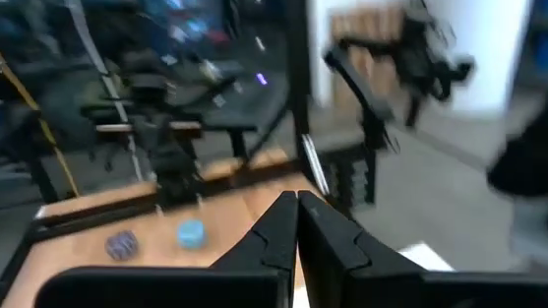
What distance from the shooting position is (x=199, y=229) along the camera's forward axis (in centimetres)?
70.8

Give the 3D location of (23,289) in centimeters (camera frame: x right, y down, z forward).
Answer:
(-52.2, 28.2, 64.4)

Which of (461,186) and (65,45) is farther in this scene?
(65,45)

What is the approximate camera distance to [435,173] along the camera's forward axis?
2.40 m

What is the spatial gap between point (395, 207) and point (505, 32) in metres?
2.05

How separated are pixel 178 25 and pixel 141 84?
0.85 metres

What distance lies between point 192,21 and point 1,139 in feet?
4.29

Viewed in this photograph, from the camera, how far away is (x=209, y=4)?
1.49 m

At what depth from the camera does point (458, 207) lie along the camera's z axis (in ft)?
6.69

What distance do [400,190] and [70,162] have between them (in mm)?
2902

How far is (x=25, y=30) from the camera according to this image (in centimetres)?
280.0

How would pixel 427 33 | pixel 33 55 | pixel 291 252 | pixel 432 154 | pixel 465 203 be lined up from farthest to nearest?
1. pixel 33 55
2. pixel 432 154
3. pixel 465 203
4. pixel 427 33
5. pixel 291 252

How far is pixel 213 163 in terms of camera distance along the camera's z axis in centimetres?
105.6

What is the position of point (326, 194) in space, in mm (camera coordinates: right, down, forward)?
(136, 106, 846)

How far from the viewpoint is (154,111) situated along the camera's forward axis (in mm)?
585

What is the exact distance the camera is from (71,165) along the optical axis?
2895 mm

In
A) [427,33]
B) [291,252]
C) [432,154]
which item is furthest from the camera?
[432,154]

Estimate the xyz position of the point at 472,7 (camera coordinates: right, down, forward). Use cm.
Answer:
(179.1, -132.4, 288.0)

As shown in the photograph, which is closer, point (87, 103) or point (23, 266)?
point (23, 266)

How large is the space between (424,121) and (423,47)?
9.115ft

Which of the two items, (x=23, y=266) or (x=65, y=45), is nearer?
(x=23, y=266)

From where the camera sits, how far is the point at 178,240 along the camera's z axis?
28.98 inches

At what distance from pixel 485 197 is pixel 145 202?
2.13 m
